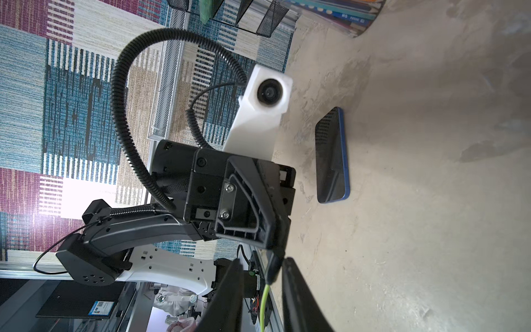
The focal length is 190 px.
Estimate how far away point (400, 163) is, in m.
0.210
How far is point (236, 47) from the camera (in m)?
0.689
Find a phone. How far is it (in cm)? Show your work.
Location: (330, 142)
Opposite edges: (327, 113), (334, 201)
Apparent span = √((334 - 327)² + (201 - 113)²) = 88 px
Actual span ≈ 15.3 cm
Depth = focal length · actual span / apparent span = 190 · 15.3 / 88 = 33.0 cm
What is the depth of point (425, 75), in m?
0.200
